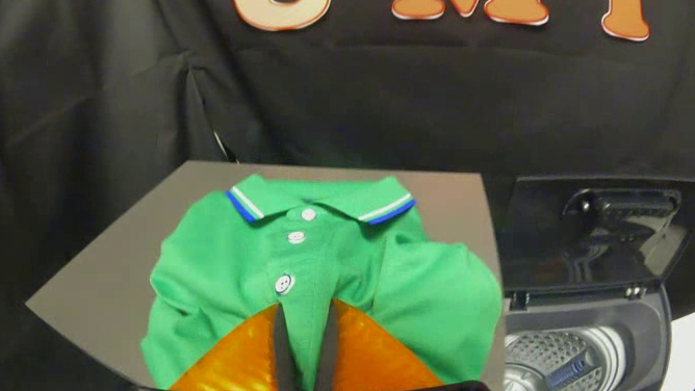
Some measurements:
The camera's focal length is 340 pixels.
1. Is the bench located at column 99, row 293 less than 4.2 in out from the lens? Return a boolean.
False
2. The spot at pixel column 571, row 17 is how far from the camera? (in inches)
Roughly 22.5 in from the viewpoint.
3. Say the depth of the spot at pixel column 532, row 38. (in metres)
Roughly 0.647 m.
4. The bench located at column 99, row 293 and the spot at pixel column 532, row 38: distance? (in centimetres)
Straight line: 95.3 cm.
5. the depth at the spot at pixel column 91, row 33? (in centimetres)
Roughly 59.8 cm.
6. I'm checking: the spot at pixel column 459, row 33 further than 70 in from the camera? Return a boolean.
False
